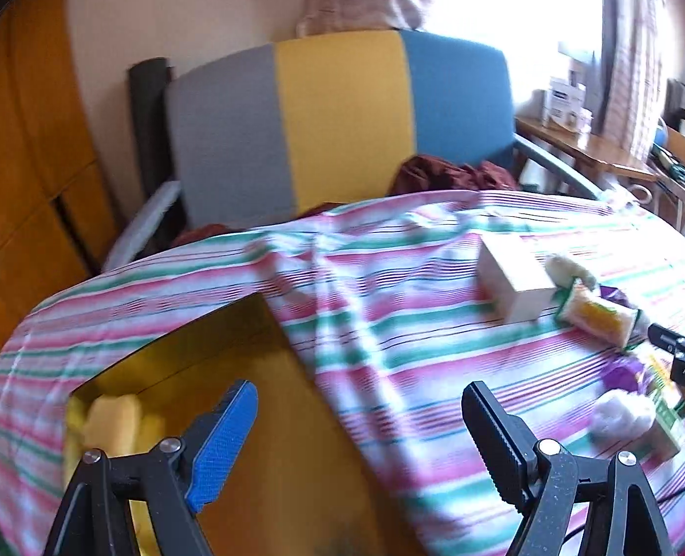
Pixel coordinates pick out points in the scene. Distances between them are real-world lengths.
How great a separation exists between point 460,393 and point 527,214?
0.344 m

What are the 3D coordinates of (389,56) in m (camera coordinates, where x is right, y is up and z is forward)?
(0.128, 0.665, 0.718)

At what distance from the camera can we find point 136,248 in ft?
1.979

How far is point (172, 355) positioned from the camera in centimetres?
27.3

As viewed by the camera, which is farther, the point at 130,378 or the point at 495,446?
the point at 130,378

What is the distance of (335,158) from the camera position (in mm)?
858

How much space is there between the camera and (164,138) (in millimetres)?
836

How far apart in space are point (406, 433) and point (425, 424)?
0.019m

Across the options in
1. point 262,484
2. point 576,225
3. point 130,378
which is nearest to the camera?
point 262,484

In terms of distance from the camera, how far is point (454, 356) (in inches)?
10.50

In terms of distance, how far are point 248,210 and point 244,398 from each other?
897mm

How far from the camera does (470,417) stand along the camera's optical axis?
3.72 inches

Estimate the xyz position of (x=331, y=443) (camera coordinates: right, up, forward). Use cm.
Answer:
(-1.0, -13.4, 21.9)

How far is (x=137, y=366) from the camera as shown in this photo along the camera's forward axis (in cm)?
25.5

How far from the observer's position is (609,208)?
0.486m

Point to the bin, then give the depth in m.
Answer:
(272, 447), 0.220 m

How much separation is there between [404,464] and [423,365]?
0.322 feet

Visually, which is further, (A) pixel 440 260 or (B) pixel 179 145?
(B) pixel 179 145
